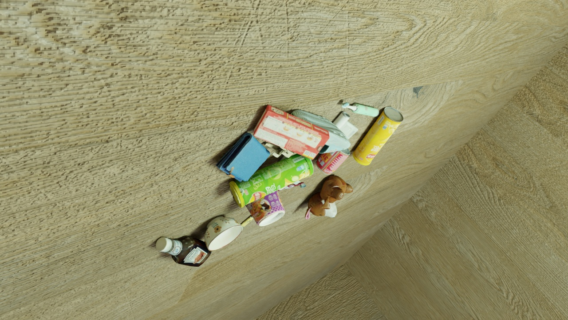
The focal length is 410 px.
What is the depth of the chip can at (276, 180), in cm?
105.0
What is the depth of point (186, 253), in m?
1.082
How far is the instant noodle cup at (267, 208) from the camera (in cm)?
112.8
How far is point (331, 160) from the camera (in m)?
1.214
